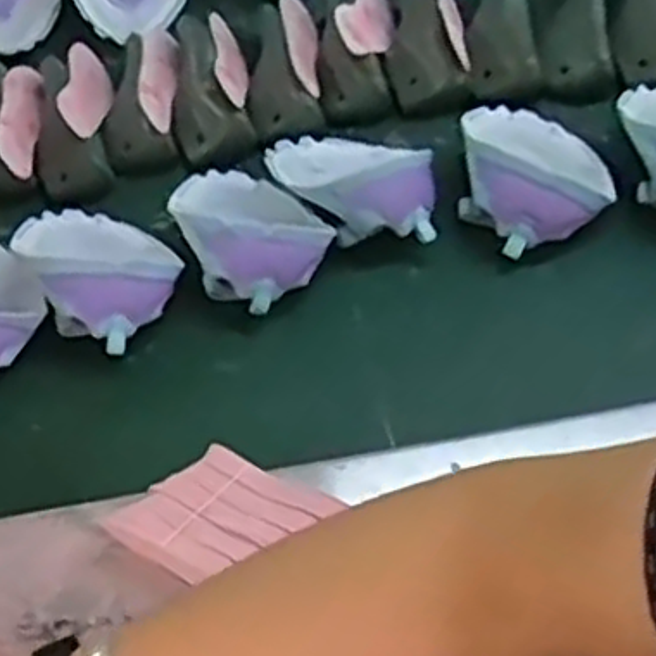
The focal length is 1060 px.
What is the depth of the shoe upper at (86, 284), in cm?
83.3
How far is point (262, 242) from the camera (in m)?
0.806
